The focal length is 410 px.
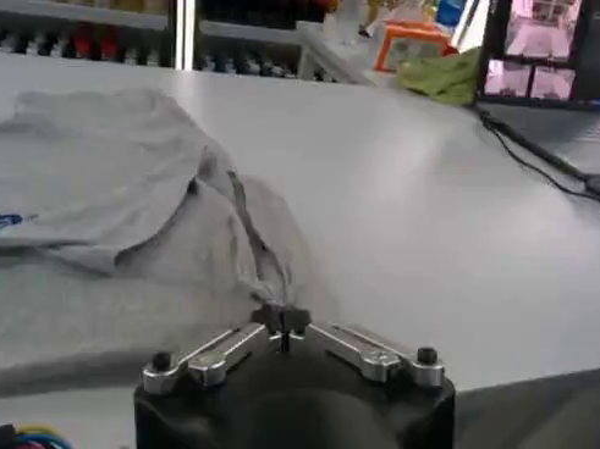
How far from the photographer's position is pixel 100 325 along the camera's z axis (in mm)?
232

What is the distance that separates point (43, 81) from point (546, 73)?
2.828ft

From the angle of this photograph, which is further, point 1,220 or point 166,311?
point 1,220

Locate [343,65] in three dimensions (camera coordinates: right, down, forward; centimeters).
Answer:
(9.7, -35.7, 92.1)

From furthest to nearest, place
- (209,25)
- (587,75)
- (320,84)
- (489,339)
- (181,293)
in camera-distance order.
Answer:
1. (209,25)
2. (587,75)
3. (320,84)
4. (489,339)
5. (181,293)

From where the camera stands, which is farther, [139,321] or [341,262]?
[341,262]

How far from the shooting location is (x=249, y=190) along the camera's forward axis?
15.40 inches

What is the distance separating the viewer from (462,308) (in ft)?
1.050

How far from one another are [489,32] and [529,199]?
392 mm

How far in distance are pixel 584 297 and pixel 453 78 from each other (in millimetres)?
528

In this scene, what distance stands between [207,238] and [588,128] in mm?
771

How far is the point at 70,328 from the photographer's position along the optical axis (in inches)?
8.85

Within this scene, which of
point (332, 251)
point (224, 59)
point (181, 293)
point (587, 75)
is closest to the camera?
point (181, 293)

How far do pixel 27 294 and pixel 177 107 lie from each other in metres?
0.327

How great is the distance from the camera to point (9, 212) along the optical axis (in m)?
0.291

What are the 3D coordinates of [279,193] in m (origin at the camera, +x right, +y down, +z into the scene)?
(-0.021, -0.030, 0.399)

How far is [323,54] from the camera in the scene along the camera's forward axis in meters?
1.047

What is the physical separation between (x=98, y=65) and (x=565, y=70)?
2.771 feet

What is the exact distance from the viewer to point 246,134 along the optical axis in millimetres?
495

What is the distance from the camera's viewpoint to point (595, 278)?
1.287 ft

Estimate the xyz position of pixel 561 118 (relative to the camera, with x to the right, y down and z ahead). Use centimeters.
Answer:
(48.8, -19.7, 79.1)

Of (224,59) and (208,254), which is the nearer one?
(208,254)

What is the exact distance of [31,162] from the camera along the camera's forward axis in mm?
352
